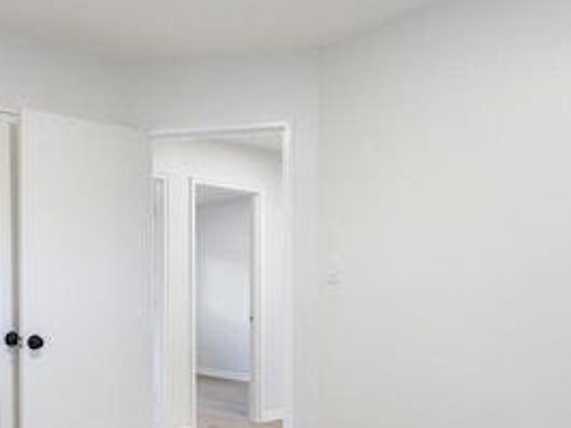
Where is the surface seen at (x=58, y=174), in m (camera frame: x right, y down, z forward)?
(-1.14, -0.20, 2.95)

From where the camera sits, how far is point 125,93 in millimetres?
3495

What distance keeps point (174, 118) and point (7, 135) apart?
94cm

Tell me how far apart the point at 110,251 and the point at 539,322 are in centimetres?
200

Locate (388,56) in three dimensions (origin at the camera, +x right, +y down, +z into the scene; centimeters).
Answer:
(45, -73, 318)

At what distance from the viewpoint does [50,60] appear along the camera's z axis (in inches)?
124

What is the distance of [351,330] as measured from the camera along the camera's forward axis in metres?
3.14

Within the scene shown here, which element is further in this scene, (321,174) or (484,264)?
(321,174)

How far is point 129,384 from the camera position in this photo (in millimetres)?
3141

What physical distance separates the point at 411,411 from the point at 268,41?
197cm

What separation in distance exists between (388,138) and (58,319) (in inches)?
72.3

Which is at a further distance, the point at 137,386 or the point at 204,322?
the point at 204,322

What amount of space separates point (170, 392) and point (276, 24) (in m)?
2.74

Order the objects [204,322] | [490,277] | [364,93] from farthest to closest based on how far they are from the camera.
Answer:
[204,322] → [364,93] → [490,277]

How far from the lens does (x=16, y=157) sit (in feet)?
9.53

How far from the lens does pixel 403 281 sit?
3.00 metres

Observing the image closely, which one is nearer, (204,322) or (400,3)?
(400,3)

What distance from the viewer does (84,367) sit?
2953 mm

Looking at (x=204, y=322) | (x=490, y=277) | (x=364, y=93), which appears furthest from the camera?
(x=204, y=322)

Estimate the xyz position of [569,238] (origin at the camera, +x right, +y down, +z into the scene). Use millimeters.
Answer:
(1036, 114, 2541)

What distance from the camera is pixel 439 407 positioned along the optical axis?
2.82 metres

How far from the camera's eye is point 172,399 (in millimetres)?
4461

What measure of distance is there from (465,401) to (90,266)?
1.88m
